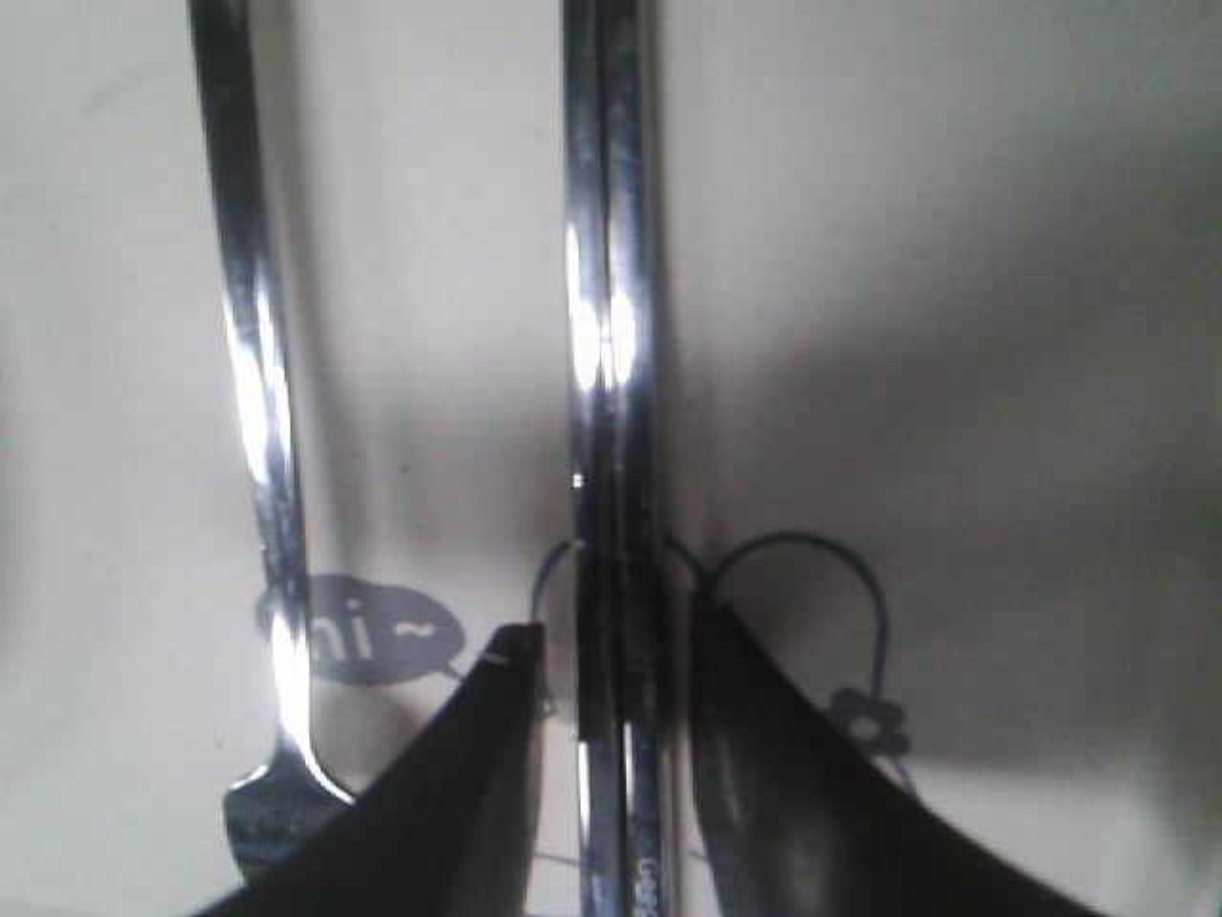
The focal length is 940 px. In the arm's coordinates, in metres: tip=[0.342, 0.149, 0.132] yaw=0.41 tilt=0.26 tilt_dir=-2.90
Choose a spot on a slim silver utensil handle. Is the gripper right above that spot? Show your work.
Slim silver utensil handle: pixel (621, 663)
Where the gripper would land: (647, 649)
Offset right in the image: about -0.003 m
Offset up in the image: about -0.003 m
Image right, in the arm's axes = (cos(yaw), sin(yaw)) = (cos(0.41), sin(0.41)) = (0.917, 0.399)
Image up, in the arm's axes = (-sin(yaw), cos(yaw)) = (-0.399, 0.917)
Move = offset right * image right + offset up * image up = -0.003 * (0.917, 0.399) + (-0.003) * (-0.399, 0.917) = (-0.002, -0.004) m
New position = tip + move = (0.342, 0.149) + (-0.002, -0.004) = (0.340, 0.145) m
Distance to move = sqrt((-0.002)^2 + (-0.004)^2) = 0.004 m
Lined up (within 0.02 m)? 0.004 < 0.02, so yes
